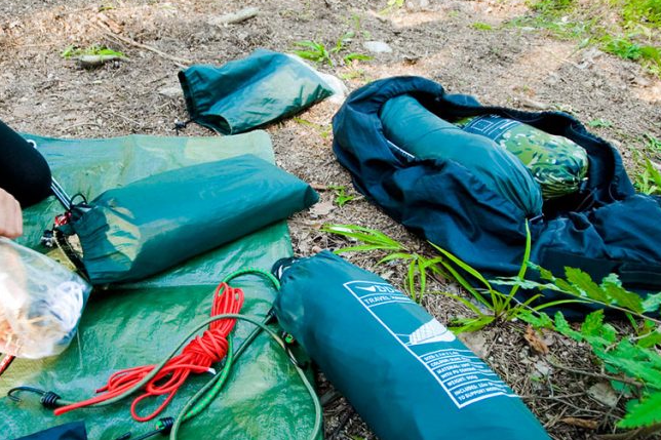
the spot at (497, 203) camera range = 106.7 cm.
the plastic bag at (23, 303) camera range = 75.0 cm.
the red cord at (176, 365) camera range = 88.4 cm.
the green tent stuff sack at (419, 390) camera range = 73.1 cm.
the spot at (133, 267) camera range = 100.3 cm.
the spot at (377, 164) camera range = 126.6 cm.
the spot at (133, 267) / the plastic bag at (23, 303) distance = 27.4 cm.
